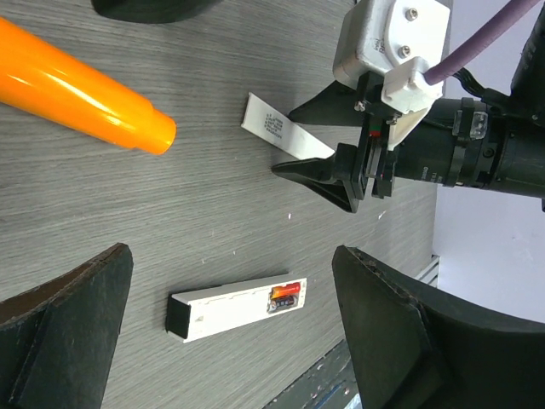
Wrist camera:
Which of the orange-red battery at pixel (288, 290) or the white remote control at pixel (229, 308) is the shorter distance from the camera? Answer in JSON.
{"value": "white remote control"}
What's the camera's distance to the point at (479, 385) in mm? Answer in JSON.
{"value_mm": 66}
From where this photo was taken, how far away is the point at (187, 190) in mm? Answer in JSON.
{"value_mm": 261}
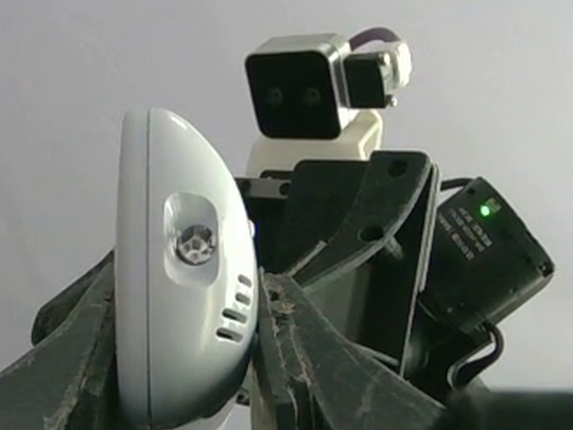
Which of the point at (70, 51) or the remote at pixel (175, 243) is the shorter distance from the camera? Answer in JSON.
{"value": "remote at pixel (175, 243)"}
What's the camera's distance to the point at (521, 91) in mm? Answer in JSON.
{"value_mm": 907}
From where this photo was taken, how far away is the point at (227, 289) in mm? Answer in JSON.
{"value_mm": 101}
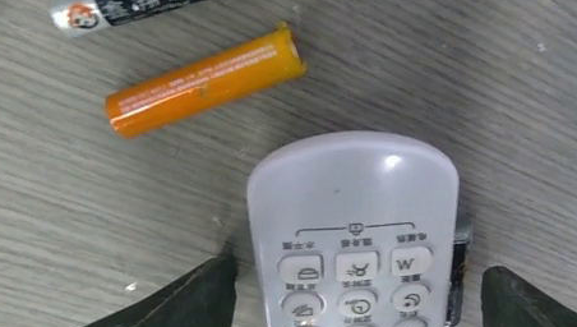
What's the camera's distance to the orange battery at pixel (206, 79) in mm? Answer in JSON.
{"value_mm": 121}
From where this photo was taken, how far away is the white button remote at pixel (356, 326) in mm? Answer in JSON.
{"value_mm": 132}
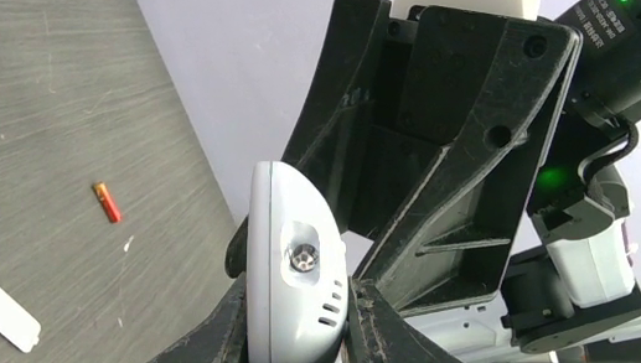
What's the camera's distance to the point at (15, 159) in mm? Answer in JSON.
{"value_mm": 447}
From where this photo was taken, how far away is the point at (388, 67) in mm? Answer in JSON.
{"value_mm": 230}
